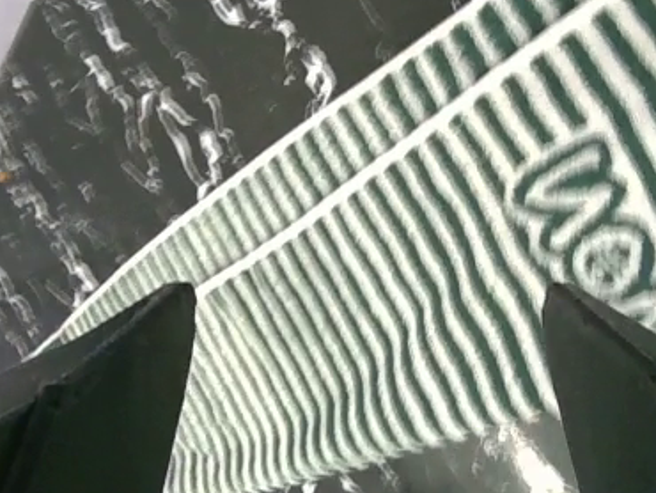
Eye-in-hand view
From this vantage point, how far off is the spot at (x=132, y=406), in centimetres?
about 11.1 cm
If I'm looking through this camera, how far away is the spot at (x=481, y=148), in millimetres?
about 324 mm
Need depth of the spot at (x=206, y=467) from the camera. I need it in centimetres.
about 56.9 cm
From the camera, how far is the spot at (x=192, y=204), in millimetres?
about 481 mm
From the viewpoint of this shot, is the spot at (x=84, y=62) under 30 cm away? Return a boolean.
false
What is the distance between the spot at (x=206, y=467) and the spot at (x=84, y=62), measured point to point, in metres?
about 0.325 m
